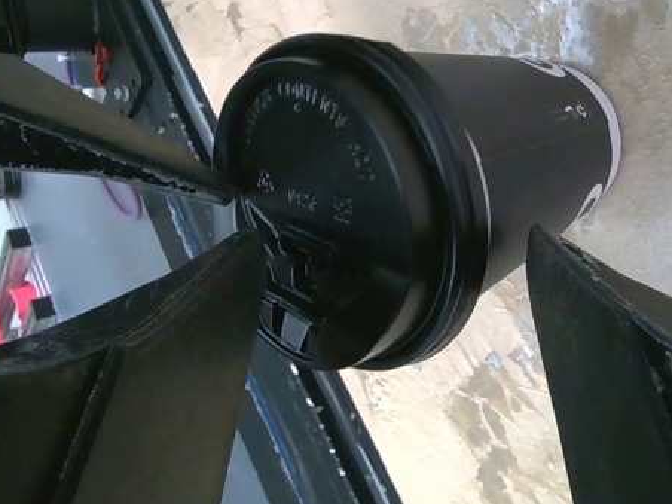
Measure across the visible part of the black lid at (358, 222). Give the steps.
True size ~ 8.1 cm
Endpoints: (309, 37), (397, 365)
Size in pixels = sqrt((397 - 309)**2 + (365 - 37)**2) = 340 px
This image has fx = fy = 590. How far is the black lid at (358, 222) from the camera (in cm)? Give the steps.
Depth = focal length * true size / size in pixels = 590 * 8.1 / 340 = 14.1 cm
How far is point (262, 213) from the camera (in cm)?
15.3
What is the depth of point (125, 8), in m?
0.47
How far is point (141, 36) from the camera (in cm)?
46.1
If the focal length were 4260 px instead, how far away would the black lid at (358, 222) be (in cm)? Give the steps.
Depth = focal length * true size / size in pixels = 4260 * 8.1 / 340 = 101.5 cm
